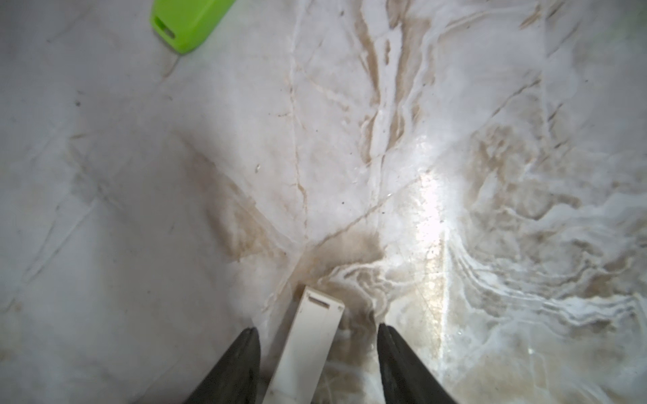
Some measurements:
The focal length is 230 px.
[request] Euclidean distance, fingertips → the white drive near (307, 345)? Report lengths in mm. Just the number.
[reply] 12
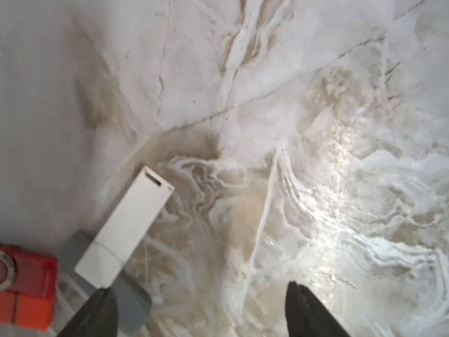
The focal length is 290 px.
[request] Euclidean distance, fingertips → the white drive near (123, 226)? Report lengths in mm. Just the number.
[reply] 56
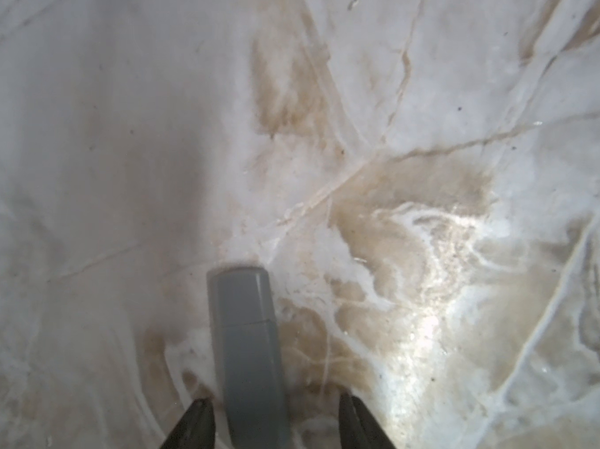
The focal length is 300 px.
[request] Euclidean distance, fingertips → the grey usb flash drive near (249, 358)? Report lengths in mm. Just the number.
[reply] 20
